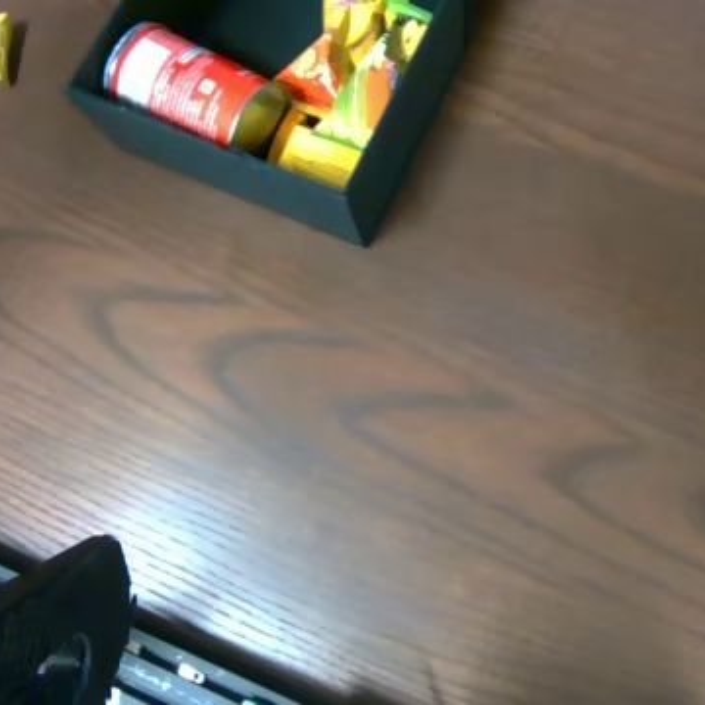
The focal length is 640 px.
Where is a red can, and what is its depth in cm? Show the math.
Position in the image: (165, 75)
Edges: (177, 125), (213, 53)
Size in pixels = sqrt((213 - 177)^2 + (125 - 53)^2) = 80 px
Real size: about 5.2 cm
Depth = focal length * real size / size in pixels = 640 * 5.2 / 80 = 41.6 cm
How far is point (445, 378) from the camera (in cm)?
41.6
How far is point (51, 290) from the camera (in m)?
0.440
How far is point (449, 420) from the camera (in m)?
0.409
